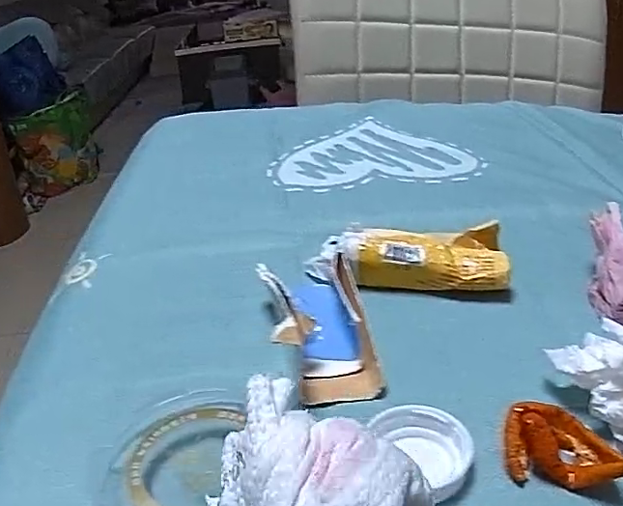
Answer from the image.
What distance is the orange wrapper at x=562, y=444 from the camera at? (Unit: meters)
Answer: Its depth is about 0.203 m.
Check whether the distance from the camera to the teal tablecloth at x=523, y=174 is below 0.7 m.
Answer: yep
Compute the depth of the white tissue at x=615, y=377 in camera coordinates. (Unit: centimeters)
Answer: Looks like 20.5 cm.
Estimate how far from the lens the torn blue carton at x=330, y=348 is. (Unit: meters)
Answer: I'd say 0.263 m.
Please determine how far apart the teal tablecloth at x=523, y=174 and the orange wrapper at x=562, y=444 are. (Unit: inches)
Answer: I get 11.3 in.
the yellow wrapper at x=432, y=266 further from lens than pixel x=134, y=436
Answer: yep
